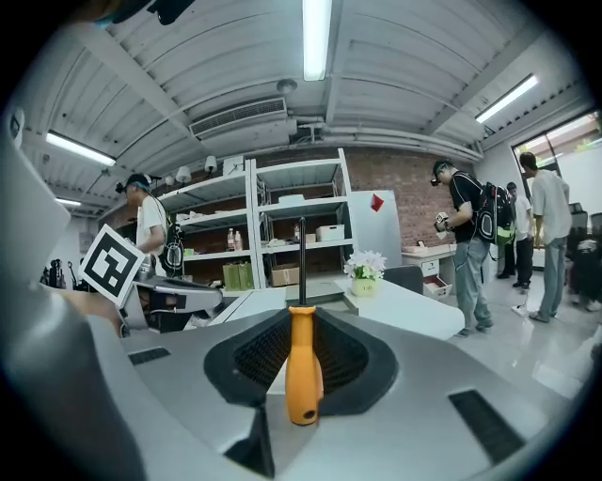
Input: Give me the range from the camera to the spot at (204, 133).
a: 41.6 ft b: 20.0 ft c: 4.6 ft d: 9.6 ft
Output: c
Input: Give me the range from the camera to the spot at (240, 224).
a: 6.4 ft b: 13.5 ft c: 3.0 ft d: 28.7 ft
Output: a
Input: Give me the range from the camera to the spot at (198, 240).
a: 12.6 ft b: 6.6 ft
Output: b
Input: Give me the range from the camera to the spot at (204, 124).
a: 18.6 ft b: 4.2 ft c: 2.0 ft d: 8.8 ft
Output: b
